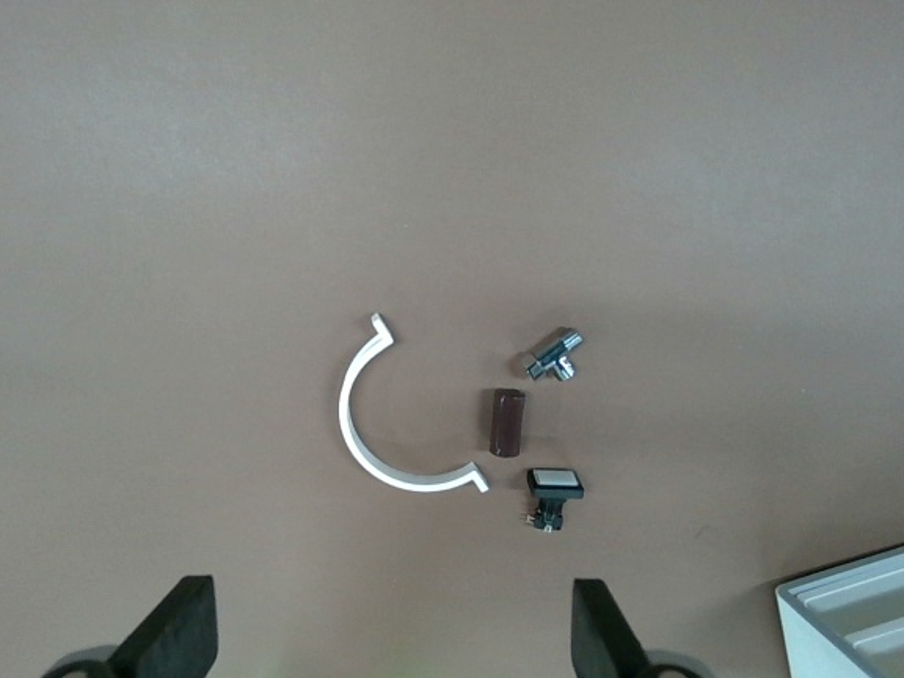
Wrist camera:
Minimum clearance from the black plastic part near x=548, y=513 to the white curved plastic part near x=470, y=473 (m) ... 0.04m
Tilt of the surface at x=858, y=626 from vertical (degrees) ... 16 degrees
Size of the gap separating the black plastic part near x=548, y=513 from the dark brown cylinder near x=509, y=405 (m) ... 0.03m
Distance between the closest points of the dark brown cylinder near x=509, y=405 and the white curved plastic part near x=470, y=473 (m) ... 0.02m
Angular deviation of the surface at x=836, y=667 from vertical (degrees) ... 2 degrees
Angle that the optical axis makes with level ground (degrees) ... 77 degrees
